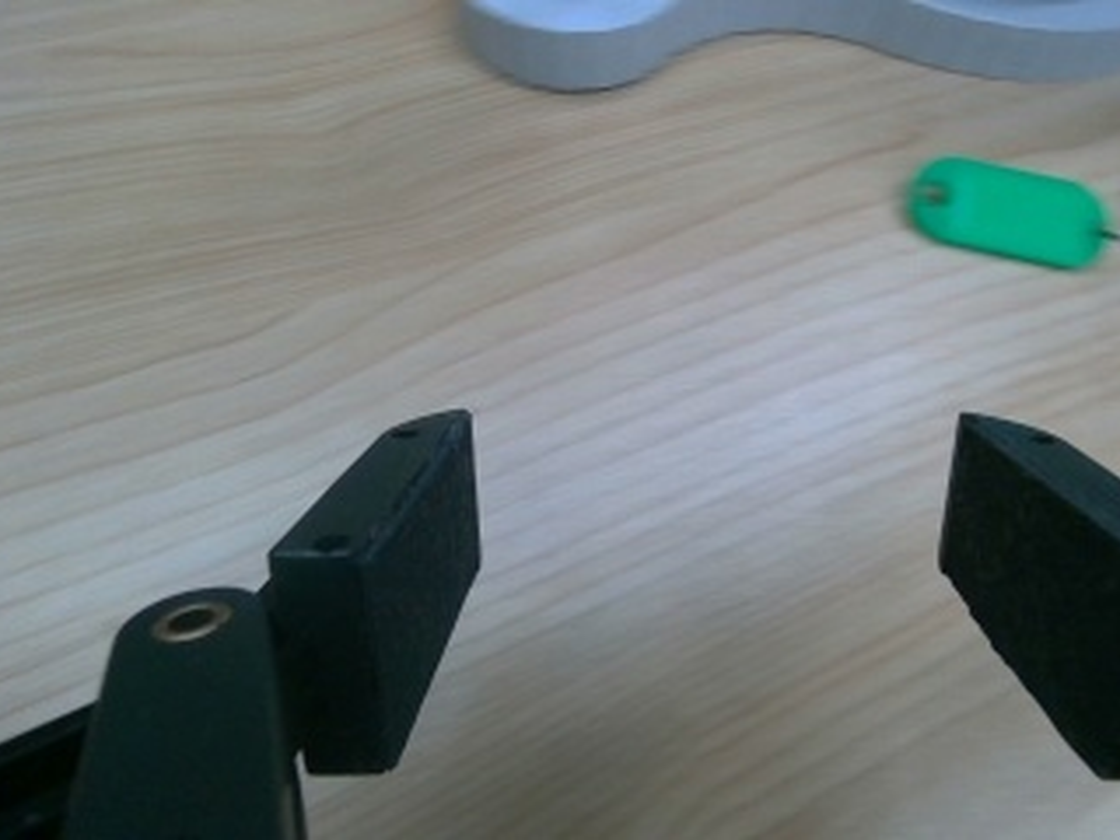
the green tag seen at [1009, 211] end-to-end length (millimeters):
46
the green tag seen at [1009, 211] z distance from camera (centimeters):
17.5
